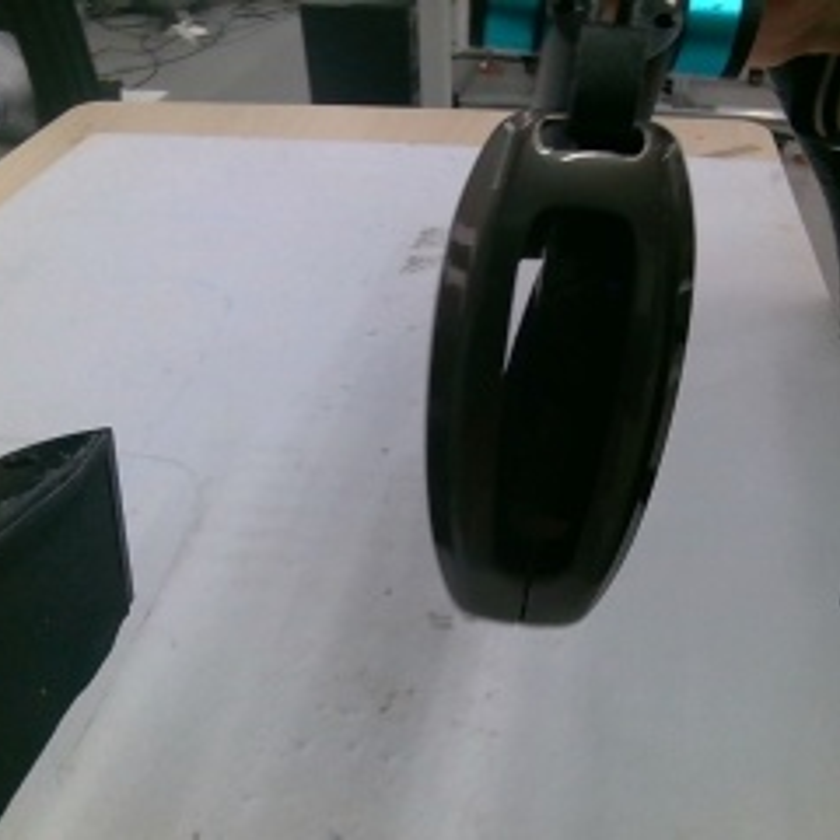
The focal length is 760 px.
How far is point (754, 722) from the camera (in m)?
0.225
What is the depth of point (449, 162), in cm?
50.8
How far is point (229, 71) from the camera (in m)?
2.412
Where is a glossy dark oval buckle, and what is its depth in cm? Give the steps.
Position in the image: (551, 386)
Opposite edges: (532, 620), (579, 149)
Span in pixels = sqrt((579 - 532)^2 + (620 - 149)^2) = 473 px
Real span: about 7.6 cm
Depth = focal length * real span / span in pixels = 760 * 7.6 / 473 = 12.2 cm
